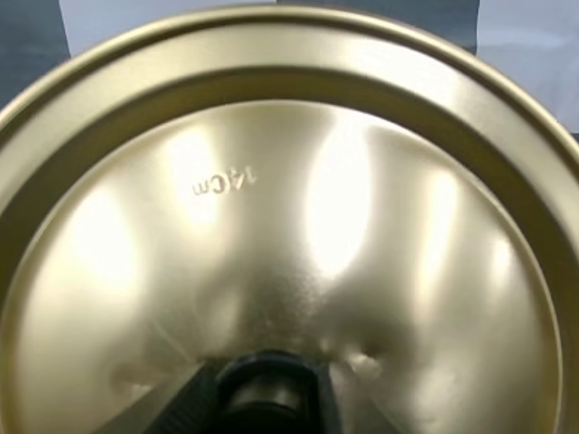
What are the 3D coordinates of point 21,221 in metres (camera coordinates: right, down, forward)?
(-0.072, 0.001, 0.161)

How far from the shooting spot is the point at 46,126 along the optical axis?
157 millimetres

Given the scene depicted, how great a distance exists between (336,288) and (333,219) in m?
0.018

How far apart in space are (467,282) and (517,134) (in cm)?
4.2

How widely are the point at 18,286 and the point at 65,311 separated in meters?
0.015

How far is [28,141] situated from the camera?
0.157 m

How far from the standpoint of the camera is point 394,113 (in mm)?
157

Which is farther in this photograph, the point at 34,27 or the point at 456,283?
the point at 34,27

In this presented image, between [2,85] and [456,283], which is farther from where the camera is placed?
[2,85]

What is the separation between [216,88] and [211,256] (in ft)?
0.149

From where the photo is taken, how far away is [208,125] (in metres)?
0.161

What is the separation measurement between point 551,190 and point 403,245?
1.66 inches

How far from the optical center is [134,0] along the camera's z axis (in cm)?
42.2

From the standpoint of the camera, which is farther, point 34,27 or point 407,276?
point 34,27

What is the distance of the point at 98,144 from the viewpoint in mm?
160

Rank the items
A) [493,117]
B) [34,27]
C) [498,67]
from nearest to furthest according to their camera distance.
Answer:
[493,117]
[34,27]
[498,67]

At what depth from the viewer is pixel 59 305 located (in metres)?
0.163

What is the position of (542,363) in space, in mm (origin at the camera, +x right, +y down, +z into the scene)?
(71, 41, 155)

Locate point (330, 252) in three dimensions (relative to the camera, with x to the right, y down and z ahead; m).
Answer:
(0.011, 0.010, 0.156)

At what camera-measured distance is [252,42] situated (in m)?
0.156

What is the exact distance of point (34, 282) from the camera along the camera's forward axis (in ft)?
0.539

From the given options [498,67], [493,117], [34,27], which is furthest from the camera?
[498,67]

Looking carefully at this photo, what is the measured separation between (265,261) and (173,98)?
50 millimetres
